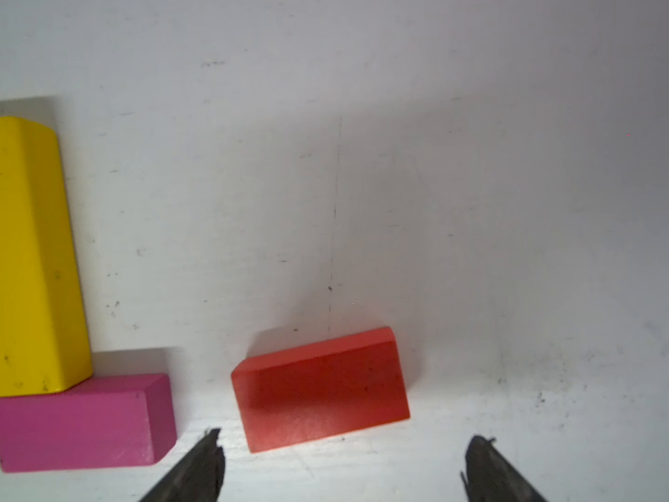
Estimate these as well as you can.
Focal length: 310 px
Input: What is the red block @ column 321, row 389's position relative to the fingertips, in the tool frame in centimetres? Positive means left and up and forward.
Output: +1.0, +0.4, +2.1
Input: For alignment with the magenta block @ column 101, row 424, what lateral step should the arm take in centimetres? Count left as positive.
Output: +9.2
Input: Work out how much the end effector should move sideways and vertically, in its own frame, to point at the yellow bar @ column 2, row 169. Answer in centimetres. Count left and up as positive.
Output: +11.9, +7.1
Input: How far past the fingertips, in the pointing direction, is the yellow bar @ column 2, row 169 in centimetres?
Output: 4.8
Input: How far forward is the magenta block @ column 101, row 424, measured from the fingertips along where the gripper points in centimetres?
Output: 1.8
